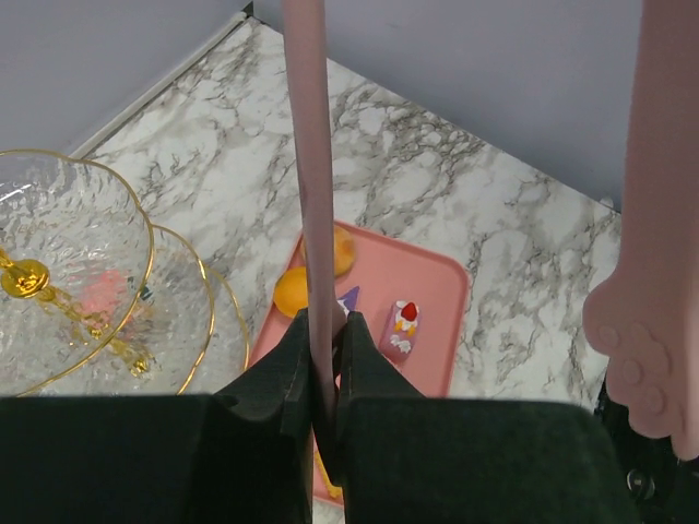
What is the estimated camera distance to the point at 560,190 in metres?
0.63

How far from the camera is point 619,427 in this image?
19.30 inches

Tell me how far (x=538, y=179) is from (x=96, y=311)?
0.60 meters

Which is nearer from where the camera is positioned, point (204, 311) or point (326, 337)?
point (326, 337)

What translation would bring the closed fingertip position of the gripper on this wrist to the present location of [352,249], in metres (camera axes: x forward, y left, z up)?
(0.365, -0.006, 0.040)

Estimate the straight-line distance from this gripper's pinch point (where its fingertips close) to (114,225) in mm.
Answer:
195

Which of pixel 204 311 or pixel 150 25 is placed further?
pixel 150 25

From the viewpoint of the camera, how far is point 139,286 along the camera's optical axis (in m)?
0.25

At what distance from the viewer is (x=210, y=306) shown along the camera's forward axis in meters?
0.49

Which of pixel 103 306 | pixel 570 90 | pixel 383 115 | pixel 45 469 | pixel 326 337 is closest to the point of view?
pixel 45 469

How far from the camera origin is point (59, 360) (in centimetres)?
23.5

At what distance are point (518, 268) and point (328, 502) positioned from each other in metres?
0.37

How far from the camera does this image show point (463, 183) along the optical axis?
0.61 m

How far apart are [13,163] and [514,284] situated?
0.52m

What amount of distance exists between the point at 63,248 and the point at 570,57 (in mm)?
589

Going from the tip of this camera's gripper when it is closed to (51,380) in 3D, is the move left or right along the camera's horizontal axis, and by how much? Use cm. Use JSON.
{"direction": "left", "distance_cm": 15.3}

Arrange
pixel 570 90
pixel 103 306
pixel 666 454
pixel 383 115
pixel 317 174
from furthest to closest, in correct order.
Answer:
pixel 383 115 → pixel 570 90 → pixel 666 454 → pixel 103 306 → pixel 317 174

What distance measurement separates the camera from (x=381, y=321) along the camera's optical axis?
50.8cm

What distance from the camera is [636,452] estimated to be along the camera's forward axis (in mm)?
475

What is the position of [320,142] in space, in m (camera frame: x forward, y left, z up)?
(0.070, 0.005, 0.020)

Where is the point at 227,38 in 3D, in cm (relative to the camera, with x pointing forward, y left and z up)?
(68.0, 20.1, 36.6)

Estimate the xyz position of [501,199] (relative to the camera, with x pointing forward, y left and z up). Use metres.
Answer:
(0.612, -0.213, 0.098)

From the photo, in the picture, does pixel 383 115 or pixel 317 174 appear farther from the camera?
pixel 383 115

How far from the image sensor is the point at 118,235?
0.881 ft

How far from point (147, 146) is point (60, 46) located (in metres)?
0.14

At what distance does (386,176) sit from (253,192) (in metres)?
0.18

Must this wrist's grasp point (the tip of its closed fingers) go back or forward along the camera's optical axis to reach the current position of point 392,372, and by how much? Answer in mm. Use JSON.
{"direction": "back", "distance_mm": 58}
